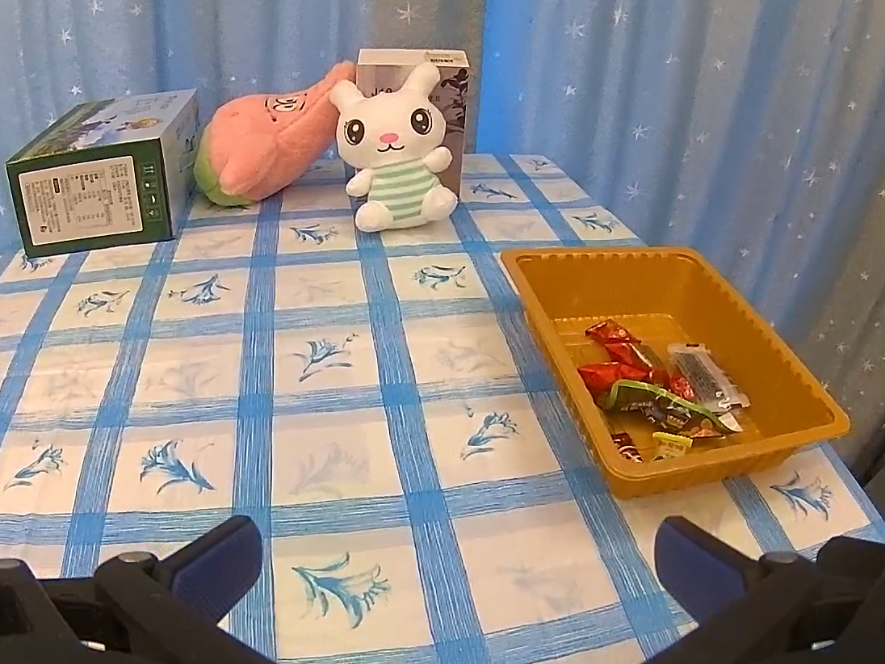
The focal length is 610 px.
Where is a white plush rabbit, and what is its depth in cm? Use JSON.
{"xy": [392, 136], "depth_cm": 62.8}
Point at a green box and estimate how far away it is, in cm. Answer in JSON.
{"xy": [109, 175], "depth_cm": 57.7}
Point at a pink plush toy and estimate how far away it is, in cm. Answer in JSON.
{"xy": [262, 139], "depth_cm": 66.6}
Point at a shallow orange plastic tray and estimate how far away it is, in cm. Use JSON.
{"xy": [660, 292], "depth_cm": 59.4}
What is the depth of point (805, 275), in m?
1.097
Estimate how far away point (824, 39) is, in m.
0.785
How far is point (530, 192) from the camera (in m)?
0.818
